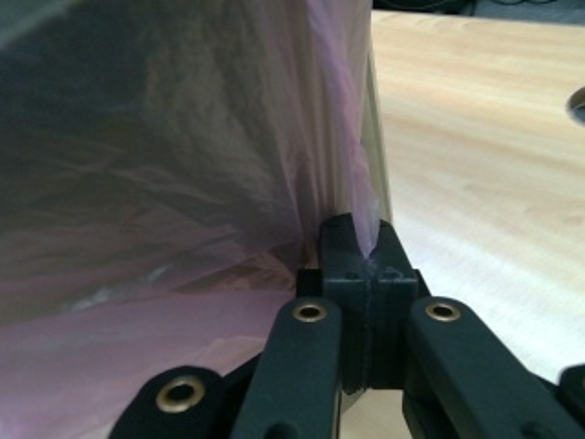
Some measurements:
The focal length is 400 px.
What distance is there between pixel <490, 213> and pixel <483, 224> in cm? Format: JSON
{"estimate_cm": 0.9}
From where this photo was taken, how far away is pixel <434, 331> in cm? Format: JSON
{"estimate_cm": 6.4}
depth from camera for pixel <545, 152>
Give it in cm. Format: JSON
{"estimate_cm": 23.4}
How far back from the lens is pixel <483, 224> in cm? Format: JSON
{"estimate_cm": 21.9}
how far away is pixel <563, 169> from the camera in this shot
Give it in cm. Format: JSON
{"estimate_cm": 22.3}
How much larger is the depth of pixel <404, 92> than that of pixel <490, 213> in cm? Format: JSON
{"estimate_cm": 9.7}
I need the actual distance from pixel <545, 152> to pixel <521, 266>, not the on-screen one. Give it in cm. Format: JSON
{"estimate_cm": 8.5}
